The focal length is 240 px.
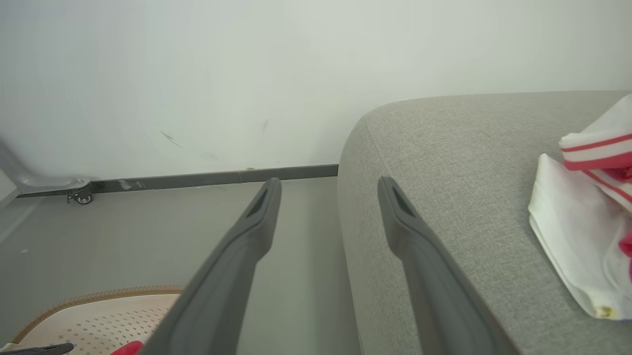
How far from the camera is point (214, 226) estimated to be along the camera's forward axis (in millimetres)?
672

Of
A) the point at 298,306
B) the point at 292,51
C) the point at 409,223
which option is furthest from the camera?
the point at 292,51

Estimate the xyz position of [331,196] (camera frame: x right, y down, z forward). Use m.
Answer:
(0.050, 0.063, 0.742)

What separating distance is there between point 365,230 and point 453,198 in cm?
10.7

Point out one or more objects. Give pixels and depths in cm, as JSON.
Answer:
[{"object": "pale wall", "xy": [247, 74], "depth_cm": 59.6}, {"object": "dark baseboard", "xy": [222, 178], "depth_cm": 79.2}, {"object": "sofa", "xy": [445, 148], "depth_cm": 27.4}, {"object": "basket", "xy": [99, 316], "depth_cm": 38.7}]

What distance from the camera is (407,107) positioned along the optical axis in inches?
14.70

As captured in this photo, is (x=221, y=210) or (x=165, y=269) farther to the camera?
(x=221, y=210)

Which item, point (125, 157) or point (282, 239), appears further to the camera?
point (125, 157)

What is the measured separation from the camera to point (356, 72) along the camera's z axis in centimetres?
60.6

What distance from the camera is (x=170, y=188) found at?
2.619ft

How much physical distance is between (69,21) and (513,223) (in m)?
0.840

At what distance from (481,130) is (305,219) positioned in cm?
48.4

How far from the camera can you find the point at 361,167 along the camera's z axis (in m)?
0.341

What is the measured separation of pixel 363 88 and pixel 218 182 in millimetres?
532

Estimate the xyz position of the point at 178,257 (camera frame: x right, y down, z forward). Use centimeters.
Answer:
(-33.6, 20.2, 60.2)

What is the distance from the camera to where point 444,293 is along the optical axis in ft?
0.204

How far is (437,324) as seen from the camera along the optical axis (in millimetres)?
58

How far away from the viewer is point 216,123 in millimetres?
674
